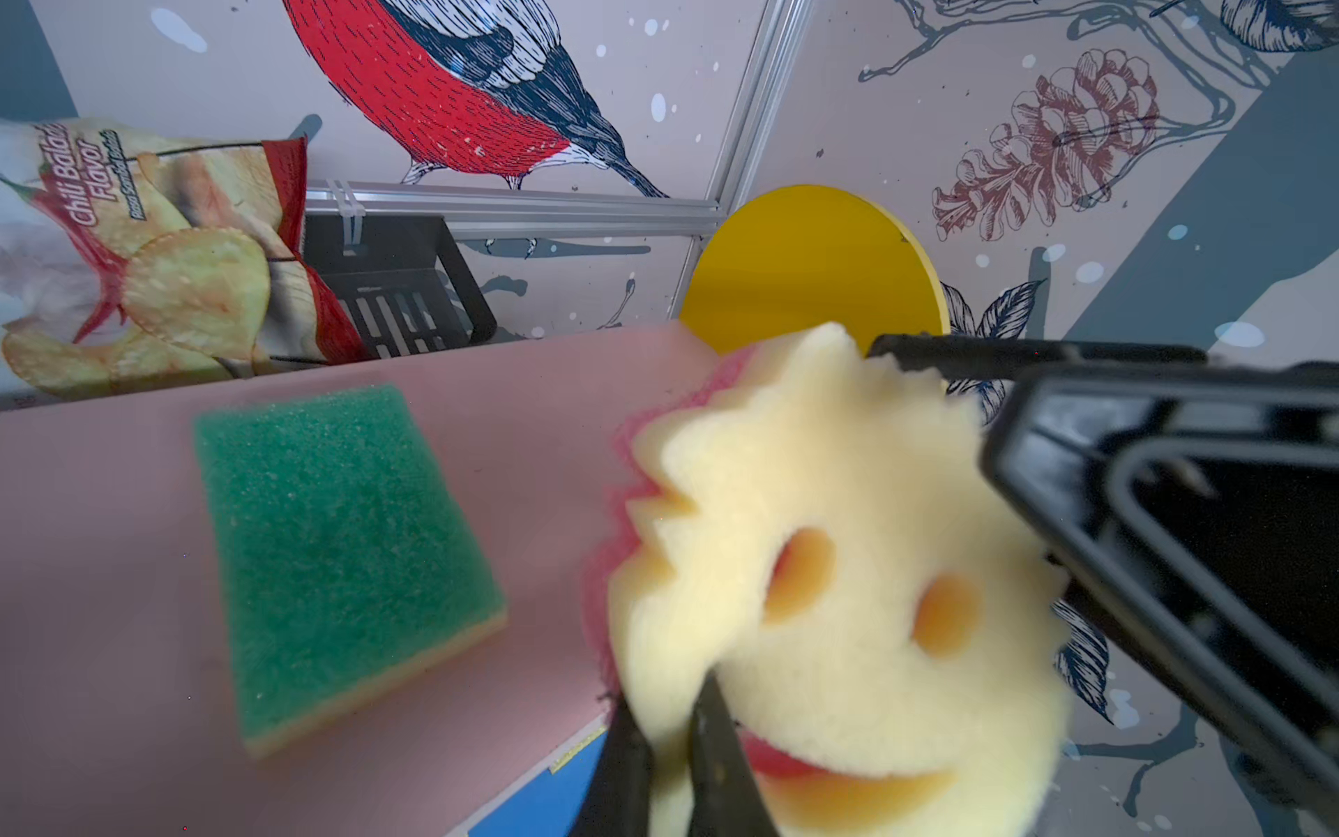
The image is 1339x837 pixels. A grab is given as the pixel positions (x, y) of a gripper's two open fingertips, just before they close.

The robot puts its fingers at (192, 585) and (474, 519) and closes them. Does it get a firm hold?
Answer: Yes

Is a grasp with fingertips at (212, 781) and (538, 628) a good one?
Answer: No

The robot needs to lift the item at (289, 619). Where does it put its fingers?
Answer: [[176, 592], [469, 492]]

